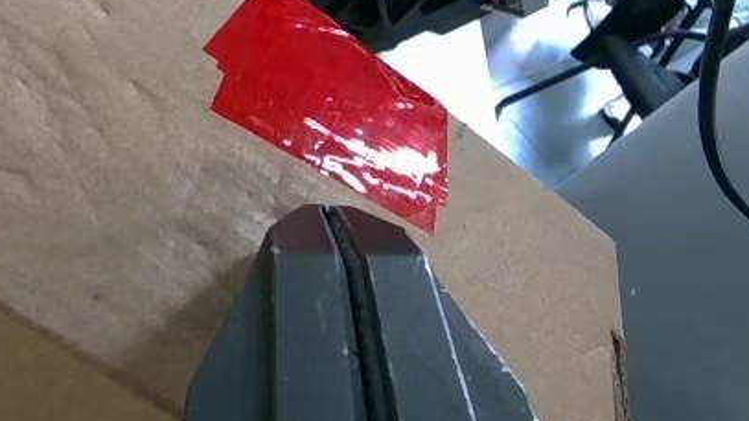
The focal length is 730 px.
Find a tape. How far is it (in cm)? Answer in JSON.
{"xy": [328, 98], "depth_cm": 12.9}
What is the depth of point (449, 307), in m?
0.072
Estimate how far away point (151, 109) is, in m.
0.106
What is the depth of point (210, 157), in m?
0.107
